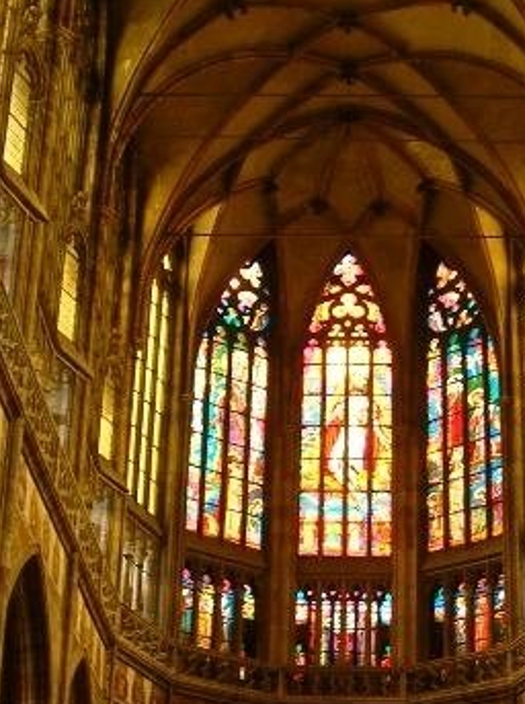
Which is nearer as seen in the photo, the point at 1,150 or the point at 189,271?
the point at 1,150

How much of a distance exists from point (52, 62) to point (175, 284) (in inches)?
469

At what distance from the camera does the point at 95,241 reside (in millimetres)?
31336

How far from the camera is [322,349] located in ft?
134

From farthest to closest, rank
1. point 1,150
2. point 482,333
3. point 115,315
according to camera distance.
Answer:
point 482,333 → point 115,315 → point 1,150

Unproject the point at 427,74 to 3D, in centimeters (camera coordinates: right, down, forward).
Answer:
(352, -586, 3585)

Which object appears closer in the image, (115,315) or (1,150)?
(1,150)

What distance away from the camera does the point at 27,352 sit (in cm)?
2443

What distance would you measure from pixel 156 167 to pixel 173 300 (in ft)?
11.0

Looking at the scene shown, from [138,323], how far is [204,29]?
238 inches

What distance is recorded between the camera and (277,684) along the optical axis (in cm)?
3629

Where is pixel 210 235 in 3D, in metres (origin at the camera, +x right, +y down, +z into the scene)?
(-1.17, -2.62, 38.10)

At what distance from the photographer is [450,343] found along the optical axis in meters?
40.1

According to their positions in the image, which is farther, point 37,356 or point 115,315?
point 115,315

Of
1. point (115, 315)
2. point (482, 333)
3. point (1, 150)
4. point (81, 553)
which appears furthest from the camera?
point (482, 333)

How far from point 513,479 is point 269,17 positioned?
435 inches

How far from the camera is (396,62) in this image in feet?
118

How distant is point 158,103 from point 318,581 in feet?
37.1

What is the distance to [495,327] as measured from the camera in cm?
3883

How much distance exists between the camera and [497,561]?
36.5 meters

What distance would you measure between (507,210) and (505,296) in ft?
8.25

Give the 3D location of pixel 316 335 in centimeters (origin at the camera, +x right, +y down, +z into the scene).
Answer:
(134, -40, 4108)

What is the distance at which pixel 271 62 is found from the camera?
35.6m
